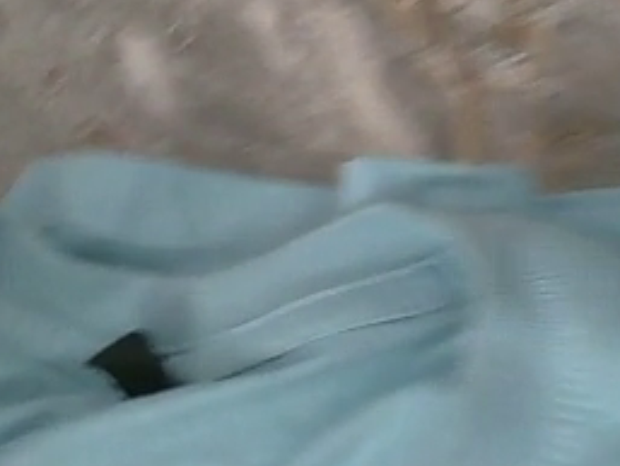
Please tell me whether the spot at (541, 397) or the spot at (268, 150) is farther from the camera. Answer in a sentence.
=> Of the spot at (541, 397) and the spot at (268, 150), the more distant from the viewpoint is the spot at (268, 150).
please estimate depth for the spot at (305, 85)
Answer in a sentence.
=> The camera sees the spot at (305, 85) at a depth of 9.7 inches.
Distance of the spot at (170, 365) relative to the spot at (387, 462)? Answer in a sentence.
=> The distance separating the spot at (387, 462) and the spot at (170, 365) is roughly 2.1 inches.
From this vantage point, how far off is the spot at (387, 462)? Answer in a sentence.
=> The camera is separated from the spot at (387, 462) by 6.7 inches.
